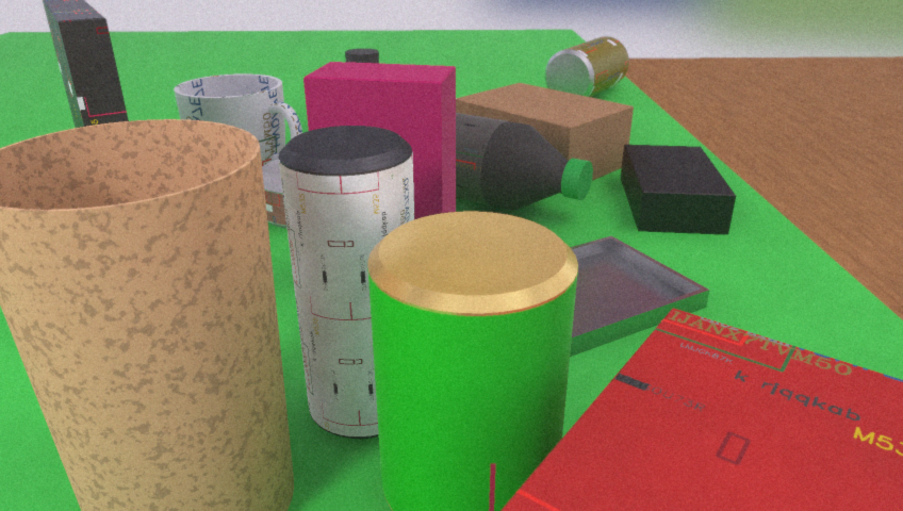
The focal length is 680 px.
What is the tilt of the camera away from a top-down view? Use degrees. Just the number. 63
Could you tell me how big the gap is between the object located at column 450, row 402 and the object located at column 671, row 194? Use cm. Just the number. 24.6
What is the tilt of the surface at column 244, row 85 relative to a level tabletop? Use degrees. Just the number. 89
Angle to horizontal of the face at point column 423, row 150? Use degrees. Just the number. 90
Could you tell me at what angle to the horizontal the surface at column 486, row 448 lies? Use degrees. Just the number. 90
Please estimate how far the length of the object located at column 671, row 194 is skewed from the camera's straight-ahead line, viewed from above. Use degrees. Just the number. 6
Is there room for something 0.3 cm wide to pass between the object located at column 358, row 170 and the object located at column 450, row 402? Yes.
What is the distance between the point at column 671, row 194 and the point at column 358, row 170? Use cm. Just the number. 31.4
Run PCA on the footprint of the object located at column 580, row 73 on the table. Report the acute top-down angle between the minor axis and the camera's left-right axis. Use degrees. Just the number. 34
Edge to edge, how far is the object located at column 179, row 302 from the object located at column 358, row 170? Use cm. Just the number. 1.6
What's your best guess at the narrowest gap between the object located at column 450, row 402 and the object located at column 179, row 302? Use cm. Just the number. 3.4
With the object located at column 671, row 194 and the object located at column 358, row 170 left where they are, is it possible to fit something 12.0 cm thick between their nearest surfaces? Yes.
